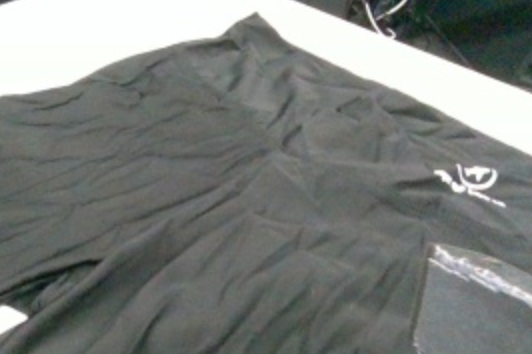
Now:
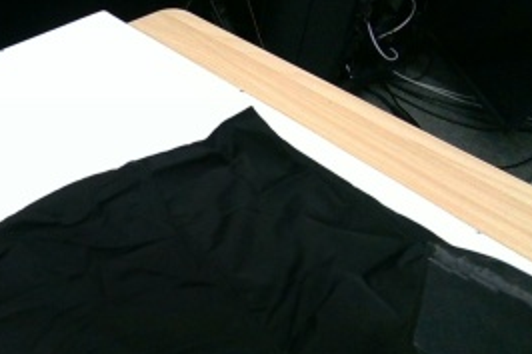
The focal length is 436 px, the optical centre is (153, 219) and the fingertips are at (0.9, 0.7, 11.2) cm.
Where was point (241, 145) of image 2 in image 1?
[248, 36]
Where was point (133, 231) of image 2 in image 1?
[171, 83]
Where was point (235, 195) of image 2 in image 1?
[245, 65]
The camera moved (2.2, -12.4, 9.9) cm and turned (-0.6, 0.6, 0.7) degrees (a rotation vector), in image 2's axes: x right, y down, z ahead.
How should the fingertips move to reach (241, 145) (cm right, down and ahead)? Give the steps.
In image 1: (248, 36)
Lens distortion: small
With the camera's turn undone = (248, 36) rotated by (0.6, -0.6, -0.7) degrees = (241, 30)
Shift in y = 30 - 145 = -115 px
Pixels from centre = 30 - 219 = -189 px
Depth = (focal length * move down - pixels from centre * move ahead) / shift = (436 * (-12.4) - (-189) * 9.9) / (-115) = (-5406.4 - (-1871.1)) / (-115) = -3535.3 / (-115) = 30.7 cm
Right of the camera = (x - centre x) * depth / focal length = (241 - 153) * 30.7 / 436 = 6.2 cm
Down from the camera = (y - centre y) * depth / focal length = (145 - 219) * 30.7 / 436 = -5.2 cm
Offset = (right, down, depth) - fingertips = (6.2, -5.2, 30.7) - (0.9, 0.7, 11.2) = (5.3, -5.9, 19.5) cm
Is that point where the fingertips would close? no
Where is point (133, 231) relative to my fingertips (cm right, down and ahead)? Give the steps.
In image 1: (171, 83)
Lens distortion: small
With the camera's turn undone = (171, 83) rotated by (0.6, -0.6, -0.7) degrees = (165, 78)
Shift in y = 78 - 231 = -153 px
Pixels from centre = 78 - 219 = -141 px
Depth = (focal length * move down - pixels from centre * move ahead) / shift = (436 * (-12.4) - (-141) * 9.9) / (-153) = (-5406.4 - (-1395.9)) / (-153) = -4010.5 / (-153) = 26.2 cm
Right of the camera = (x - centre x) * depth / focal length = (133 - 153) * 26.2 / 436 = -1.2 cm
Down from the camera = (y - centre y) * depth / focal length = (231 - 219) * 26.2 / 436 = 0.7 cm
Offset = (right, down, depth) - fingertips = (-1.2, 0.7, 26.2) - (0.9, 0.7, 11.2) = (-2.1, 0.0, 15.0) cm
Is that point where the fingertips would close? no
